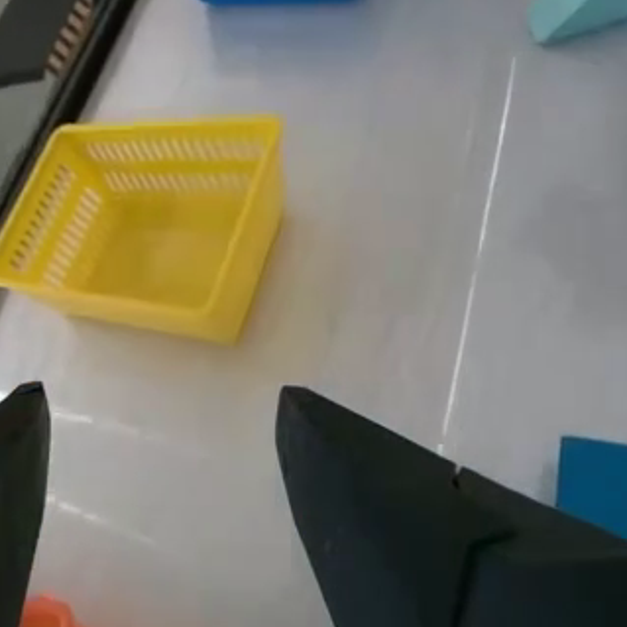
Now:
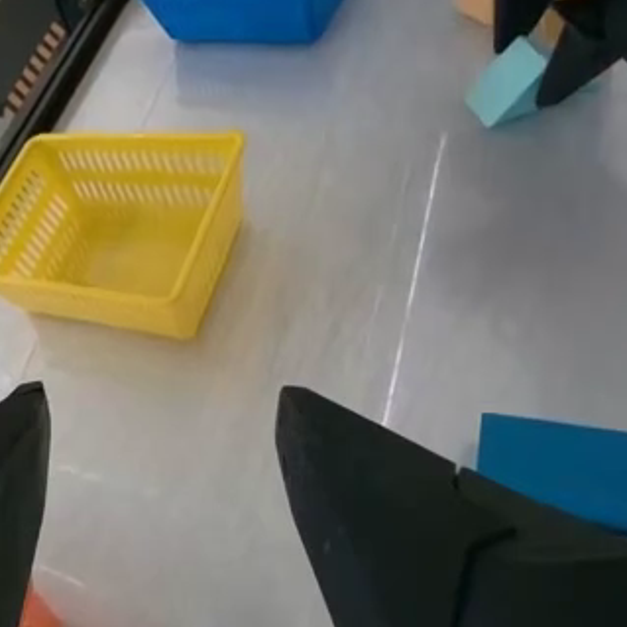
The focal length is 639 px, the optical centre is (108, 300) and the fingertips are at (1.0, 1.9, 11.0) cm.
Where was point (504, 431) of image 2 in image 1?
[587, 457]
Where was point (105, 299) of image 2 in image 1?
[140, 308]
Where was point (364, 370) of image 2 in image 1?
[422, 378]
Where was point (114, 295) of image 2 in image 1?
[150, 305]
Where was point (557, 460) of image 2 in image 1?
out of view
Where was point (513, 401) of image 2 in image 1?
[599, 420]
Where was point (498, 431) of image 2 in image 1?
[580, 457]
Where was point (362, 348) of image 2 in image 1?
[420, 353]
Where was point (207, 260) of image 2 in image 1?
[245, 262]
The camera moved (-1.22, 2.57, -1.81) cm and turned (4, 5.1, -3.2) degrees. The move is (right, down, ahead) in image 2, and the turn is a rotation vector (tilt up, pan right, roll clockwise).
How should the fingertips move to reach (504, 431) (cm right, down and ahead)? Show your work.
In image 1: (587, 457)
Lens distortion: small
With the camera's turn undone = (587, 457) rotated by (-4, -5.1, 3.2) degrees = (502, 518)
Shift in y = 518 - 431 = 87 px
Pixels from centre = 518 - 300 = 218 px
Depth = (focal length · move down - pixels from centre · move ahead) / shift = (639 · 2.57 - 218 · (-1.81)) / 87 = (1642.23 - (-394.58)) / 87 = 2036.81 / 87 = 23.4 cm
Right of the camera ≈ 14.7 cm
Down from the camera ≈ 4.8 cm
From the fingertips = (right, down, depth) - fingertips = (14.7, 4.8, 23.4) - (1.0, 1.9, 11.0) = (13.7, 2.9, 12.4) cm
Would the fingertips close on that exact spot? no
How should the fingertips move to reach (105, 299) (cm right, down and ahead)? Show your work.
In image 1: (140, 308)
Lens distortion: small
With the camera's turn undone = (140, 308) rotated by (-4, -5.1, 3.2) degrees = (81, 353)
Shift in y = 353 - 299 = 54 px
Pixels from centre = 353 - 300 = 53 px
Depth = (focal length · move down - pixels from centre · move ahead) / shift = (639 · 2.57 - 53 · (-1.81)) / 54 = (1642.23 - (-95.93)) / 54 = 1738.16 / 54 = 32.2 cm
Right of the camera = (x - centre x) · depth / focal length = (105 - 108) · 32.2 / 639 = -0.2 cm
Down from the camera = (y - centre y) · depth / focal length = (299 - 300) · 32.2 / 639 = -0.1 cm
From the fingertips = (right, down, depth) - fingertips = (-0.2, -0.1, 32.2) - (1.0, 1.9, 11.0) = (-1.2, -2.0, 21.2) cm
Would the fingertips close on that exact spot? no
